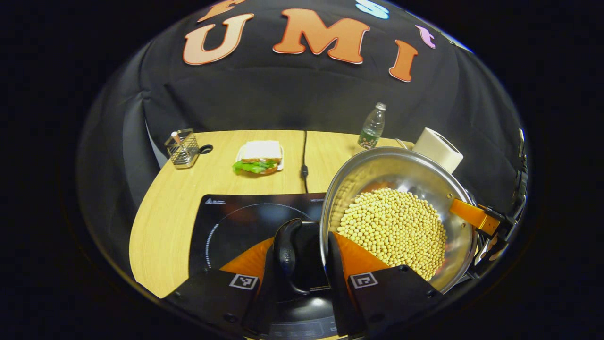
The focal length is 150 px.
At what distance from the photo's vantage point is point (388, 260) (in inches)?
5.78

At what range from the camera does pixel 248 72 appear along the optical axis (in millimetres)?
450

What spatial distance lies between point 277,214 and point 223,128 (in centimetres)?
59.5

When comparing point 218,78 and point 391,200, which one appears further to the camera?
point 218,78

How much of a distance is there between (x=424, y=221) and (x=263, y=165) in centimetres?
38.7

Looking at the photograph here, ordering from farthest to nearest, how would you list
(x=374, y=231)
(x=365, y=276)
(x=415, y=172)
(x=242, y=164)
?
(x=242, y=164)
(x=415, y=172)
(x=374, y=231)
(x=365, y=276)

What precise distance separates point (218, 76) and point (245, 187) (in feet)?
1.77

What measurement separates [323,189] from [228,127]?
0.56 meters

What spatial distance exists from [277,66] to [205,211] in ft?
1.94

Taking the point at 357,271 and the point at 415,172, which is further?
the point at 415,172

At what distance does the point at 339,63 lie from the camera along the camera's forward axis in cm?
44.0

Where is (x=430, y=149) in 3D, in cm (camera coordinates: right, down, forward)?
(53.2, -9.6, 44.9)

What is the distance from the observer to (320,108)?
597 millimetres

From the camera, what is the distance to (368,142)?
0.44m

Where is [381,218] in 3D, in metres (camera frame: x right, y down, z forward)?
(0.125, 0.086, 0.201)

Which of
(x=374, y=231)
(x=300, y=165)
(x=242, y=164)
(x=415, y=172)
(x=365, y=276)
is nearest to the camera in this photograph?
(x=365, y=276)

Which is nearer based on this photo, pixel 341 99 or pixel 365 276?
pixel 365 276

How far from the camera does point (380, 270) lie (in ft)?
0.21

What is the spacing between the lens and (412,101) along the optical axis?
1.728 ft

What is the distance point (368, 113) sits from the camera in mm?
599

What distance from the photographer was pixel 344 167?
0.575 ft

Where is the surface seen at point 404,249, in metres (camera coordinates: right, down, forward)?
(0.155, 0.134, 0.157)

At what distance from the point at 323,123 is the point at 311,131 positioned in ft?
0.25
